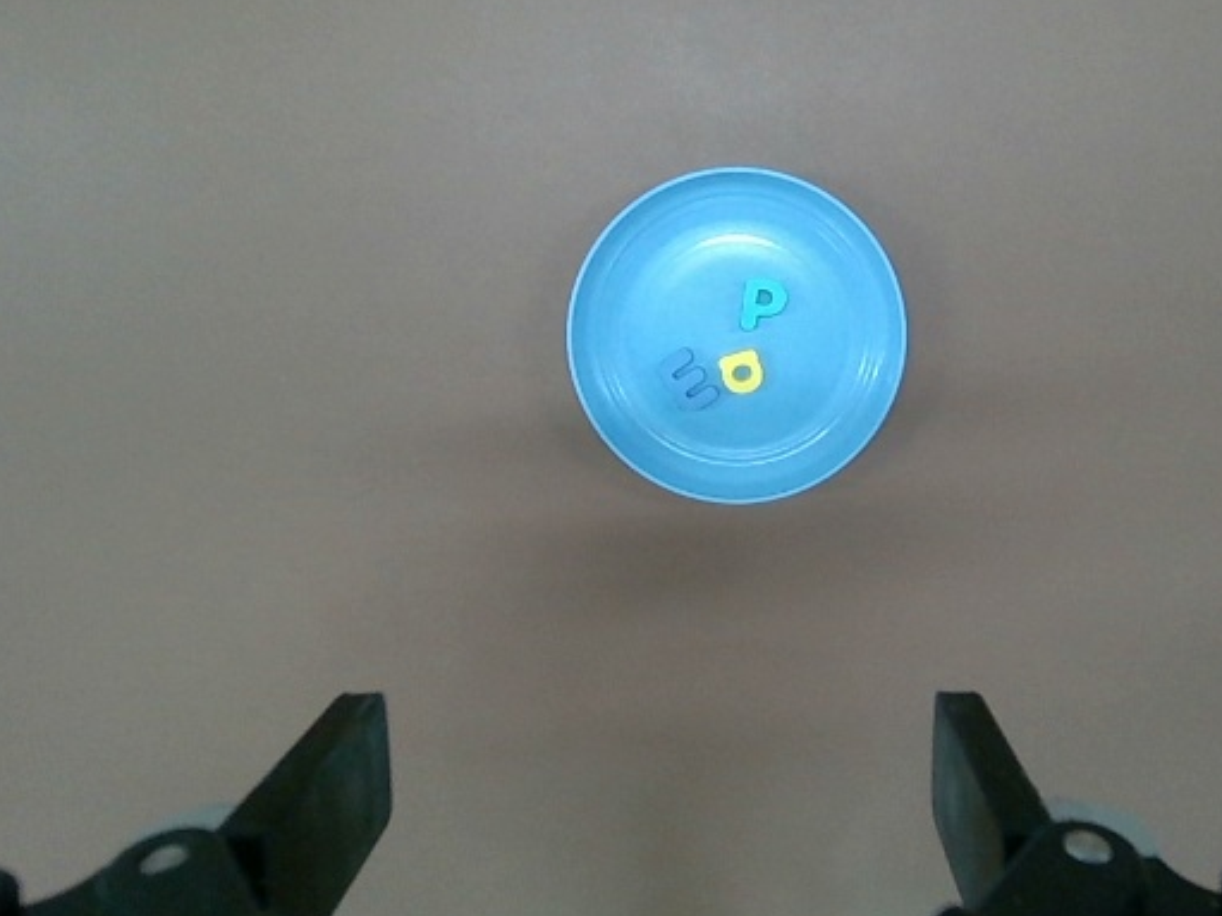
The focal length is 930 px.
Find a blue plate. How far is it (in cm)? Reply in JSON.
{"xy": [740, 312], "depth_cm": 55.5}
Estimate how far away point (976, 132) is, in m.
0.545
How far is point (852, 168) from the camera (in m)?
0.549
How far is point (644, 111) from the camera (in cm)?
54.3
